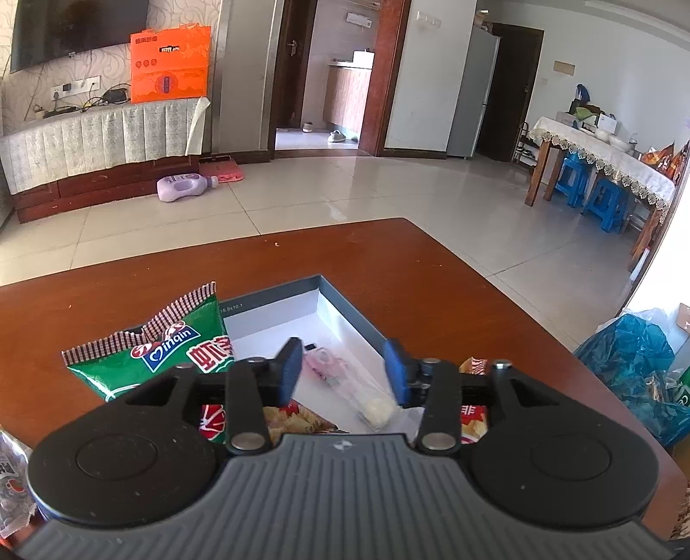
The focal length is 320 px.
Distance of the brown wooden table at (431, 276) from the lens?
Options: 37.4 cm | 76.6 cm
37.4 cm
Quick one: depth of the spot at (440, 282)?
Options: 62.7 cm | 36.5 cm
36.5 cm
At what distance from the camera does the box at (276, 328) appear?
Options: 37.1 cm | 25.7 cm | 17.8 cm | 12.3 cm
25.7 cm
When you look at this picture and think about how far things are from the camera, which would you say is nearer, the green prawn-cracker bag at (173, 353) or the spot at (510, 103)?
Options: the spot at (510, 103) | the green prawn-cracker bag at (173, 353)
the green prawn-cracker bag at (173, 353)
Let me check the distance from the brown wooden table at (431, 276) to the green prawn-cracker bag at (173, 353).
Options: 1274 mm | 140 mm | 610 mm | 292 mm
292 mm
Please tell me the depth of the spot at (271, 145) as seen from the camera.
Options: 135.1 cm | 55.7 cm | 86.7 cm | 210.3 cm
210.3 cm
